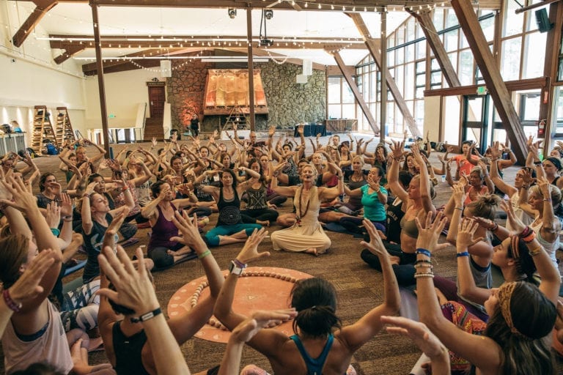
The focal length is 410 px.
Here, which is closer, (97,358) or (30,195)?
(30,195)

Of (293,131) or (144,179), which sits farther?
(293,131)

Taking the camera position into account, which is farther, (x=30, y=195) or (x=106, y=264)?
(x=30, y=195)

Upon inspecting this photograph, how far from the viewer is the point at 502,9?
12227 mm

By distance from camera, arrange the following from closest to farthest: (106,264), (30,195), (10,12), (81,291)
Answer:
1. (106,264)
2. (30,195)
3. (81,291)
4. (10,12)

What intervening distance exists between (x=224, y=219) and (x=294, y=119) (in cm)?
1858

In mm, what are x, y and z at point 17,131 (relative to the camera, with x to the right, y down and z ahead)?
(-8566, -1823, 13445)

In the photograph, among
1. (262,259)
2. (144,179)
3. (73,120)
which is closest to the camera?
(262,259)

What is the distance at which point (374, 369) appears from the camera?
2.56 metres

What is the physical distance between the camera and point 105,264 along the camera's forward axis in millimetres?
1082

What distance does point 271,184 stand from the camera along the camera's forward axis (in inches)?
216

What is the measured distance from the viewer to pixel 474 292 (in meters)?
2.13

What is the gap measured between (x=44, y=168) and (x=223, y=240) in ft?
28.4

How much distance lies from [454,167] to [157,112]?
54.2 feet

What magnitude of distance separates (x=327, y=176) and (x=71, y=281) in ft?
11.9

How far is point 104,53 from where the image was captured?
2005cm

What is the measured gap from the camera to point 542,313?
1.38 meters

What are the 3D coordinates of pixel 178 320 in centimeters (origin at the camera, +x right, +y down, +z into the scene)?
(-43, 55, 171)

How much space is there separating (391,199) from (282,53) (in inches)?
699

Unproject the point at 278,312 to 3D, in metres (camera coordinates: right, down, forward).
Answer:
(-0.01, 0.38, 1.27)

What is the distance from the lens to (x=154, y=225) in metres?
4.46

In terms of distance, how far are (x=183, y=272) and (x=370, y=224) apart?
9.43ft

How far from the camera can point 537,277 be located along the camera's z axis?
2.33 meters
